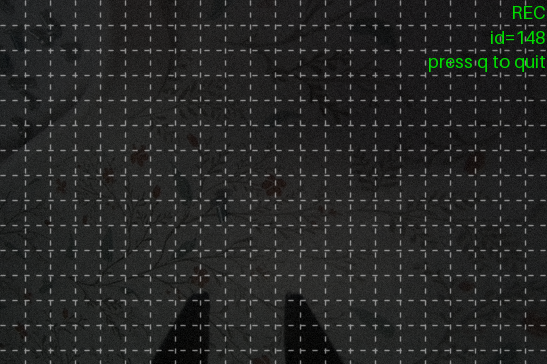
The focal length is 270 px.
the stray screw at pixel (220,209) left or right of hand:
left
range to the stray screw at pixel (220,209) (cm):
17.9
